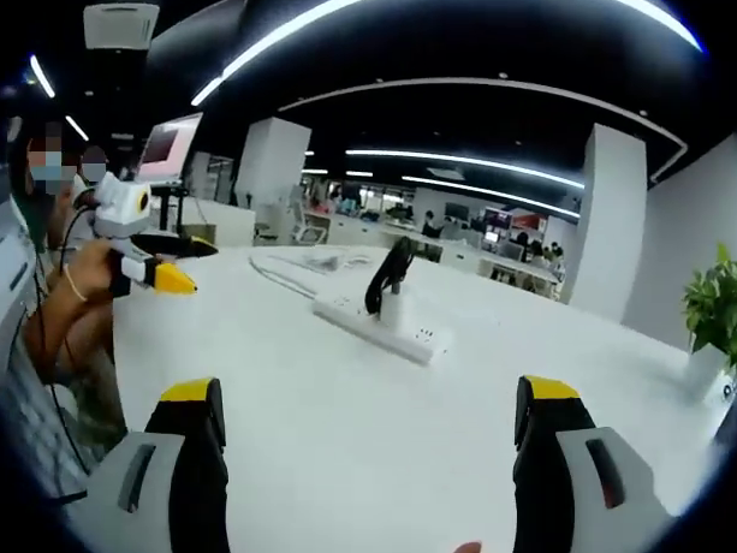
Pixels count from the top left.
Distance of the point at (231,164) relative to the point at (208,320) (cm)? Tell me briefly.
The real-world distance between the point at (208,320) and the point at (231,164) is approximately 575.9 centimetres.

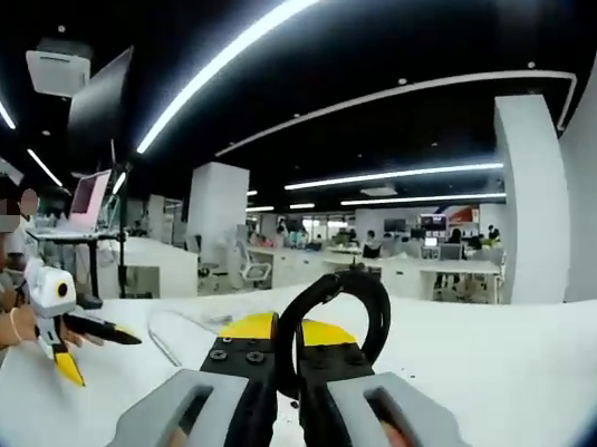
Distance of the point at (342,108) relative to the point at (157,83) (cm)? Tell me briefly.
The real-world distance between the point at (157,83) and the point at (342,108) is approximately 250.2 centimetres.

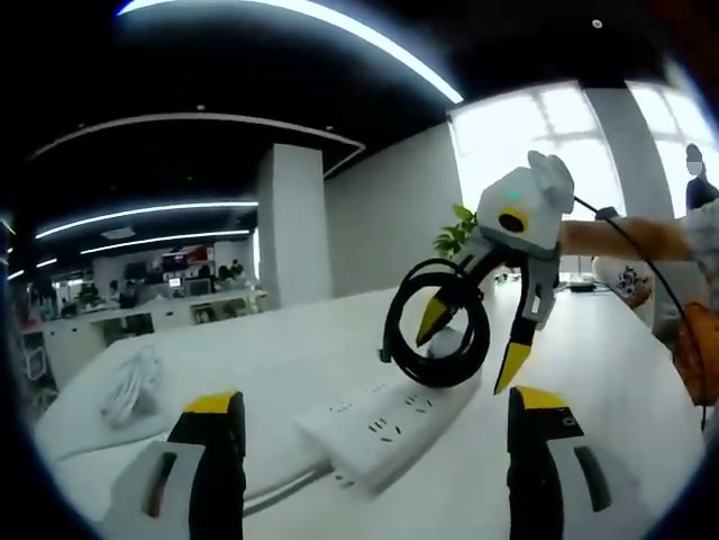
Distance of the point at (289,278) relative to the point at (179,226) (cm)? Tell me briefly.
The real-world distance between the point at (179,226) and the point at (289,278) is approximately 342.2 centimetres.

